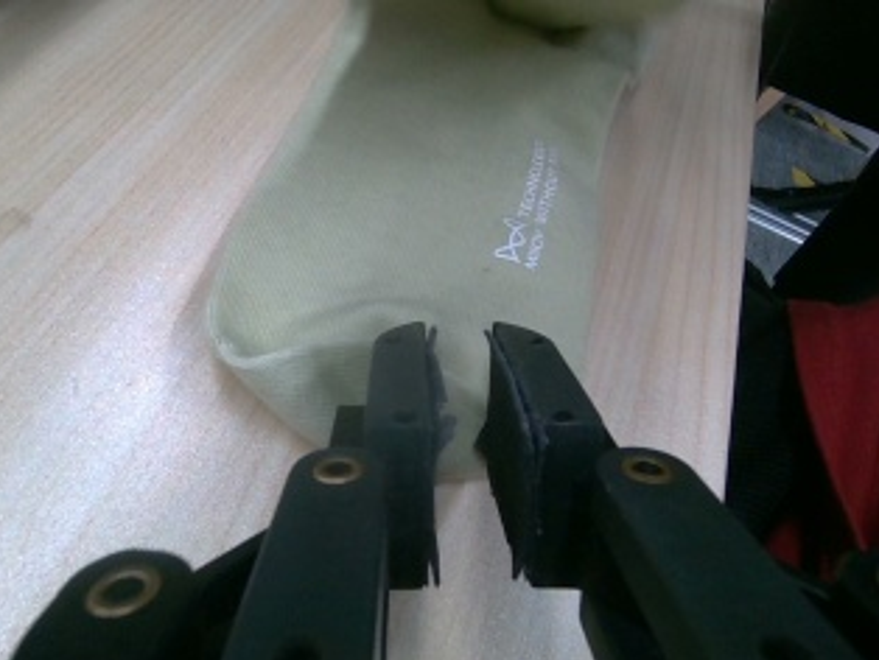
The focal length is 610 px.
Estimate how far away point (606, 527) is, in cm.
6.3
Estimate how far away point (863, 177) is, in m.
0.354
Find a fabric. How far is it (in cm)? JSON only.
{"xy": [418, 219], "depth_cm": 11.9}
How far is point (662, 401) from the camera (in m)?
0.134
